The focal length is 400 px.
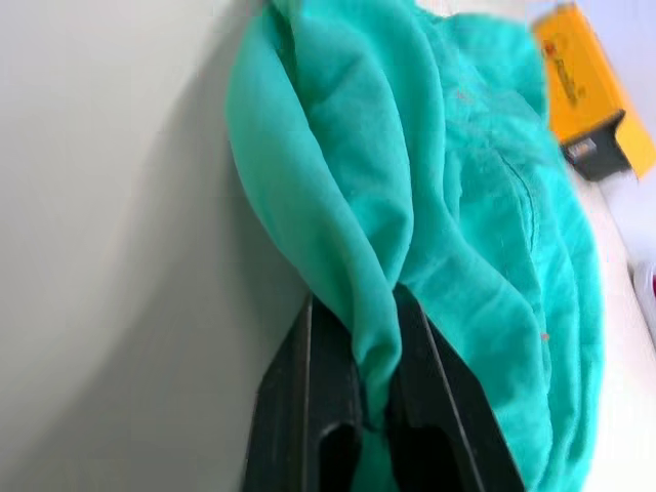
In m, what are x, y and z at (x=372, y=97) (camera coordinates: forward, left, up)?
(0.099, -0.011, 0.036)

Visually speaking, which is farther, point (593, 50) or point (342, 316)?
point (593, 50)

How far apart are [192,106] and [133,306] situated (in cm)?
6.8

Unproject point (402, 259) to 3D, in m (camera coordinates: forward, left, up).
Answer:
(0.085, -0.016, -0.004)

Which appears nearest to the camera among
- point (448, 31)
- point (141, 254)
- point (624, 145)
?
point (141, 254)

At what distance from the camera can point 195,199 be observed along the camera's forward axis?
11.6 centimetres

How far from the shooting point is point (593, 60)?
1.541 ft

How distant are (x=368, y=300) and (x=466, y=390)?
21mm

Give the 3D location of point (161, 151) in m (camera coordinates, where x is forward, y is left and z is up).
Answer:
(0.117, 0.049, 0.027)

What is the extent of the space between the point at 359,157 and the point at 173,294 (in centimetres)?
5.9

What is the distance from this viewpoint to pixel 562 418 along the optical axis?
0.421 feet

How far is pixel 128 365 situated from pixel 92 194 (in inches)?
1.73

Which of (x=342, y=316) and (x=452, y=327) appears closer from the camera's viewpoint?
(x=342, y=316)

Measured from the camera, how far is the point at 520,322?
0.107 m

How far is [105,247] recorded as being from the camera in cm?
9.8

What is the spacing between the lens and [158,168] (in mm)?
114

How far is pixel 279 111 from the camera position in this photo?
91 mm

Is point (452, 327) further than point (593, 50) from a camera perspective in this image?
No

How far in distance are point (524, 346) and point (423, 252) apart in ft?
0.125

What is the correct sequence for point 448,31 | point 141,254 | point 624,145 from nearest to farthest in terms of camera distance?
point 141,254 → point 448,31 → point 624,145

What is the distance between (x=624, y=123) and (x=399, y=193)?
49.3 cm

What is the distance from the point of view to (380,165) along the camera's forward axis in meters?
0.090

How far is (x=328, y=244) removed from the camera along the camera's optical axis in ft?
0.241
